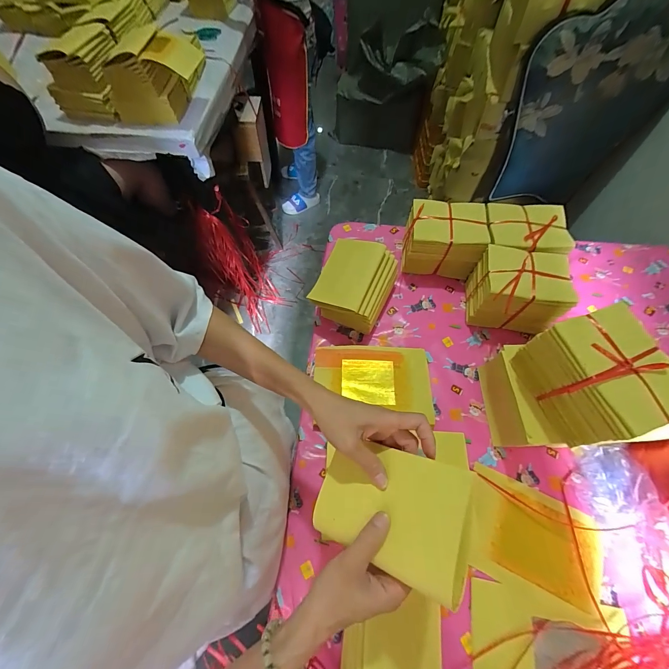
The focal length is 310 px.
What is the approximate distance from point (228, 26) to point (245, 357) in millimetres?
1430

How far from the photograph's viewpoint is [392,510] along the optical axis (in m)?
0.316

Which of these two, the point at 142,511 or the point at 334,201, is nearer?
the point at 142,511

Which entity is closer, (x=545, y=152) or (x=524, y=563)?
(x=524, y=563)

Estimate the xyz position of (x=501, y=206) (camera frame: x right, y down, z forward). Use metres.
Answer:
(0.359, -0.274, 0.661)

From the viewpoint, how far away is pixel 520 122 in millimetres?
1000

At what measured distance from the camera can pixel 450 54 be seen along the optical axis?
4.498 ft

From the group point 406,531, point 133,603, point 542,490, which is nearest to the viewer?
point 133,603

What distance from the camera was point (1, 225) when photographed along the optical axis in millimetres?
183

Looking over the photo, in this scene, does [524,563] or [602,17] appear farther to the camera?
[602,17]

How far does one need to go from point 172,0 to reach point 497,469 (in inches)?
80.27

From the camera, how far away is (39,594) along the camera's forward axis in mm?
142

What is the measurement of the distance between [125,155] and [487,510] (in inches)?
50.77

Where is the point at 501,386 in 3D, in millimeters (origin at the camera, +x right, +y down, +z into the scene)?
(327, 102, 603)

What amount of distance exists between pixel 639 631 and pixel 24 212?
87.9 centimetres

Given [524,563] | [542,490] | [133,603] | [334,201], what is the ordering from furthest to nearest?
[334,201] > [542,490] > [524,563] > [133,603]

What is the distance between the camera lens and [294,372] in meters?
0.361

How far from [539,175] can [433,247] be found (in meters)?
0.854

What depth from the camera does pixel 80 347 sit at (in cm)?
19.8

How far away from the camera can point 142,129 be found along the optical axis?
87.6 centimetres

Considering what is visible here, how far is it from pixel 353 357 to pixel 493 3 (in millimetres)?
1360

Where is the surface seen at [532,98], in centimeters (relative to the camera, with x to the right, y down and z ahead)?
(60.1, -71.9, 93.6)

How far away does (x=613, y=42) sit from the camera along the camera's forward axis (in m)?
0.793
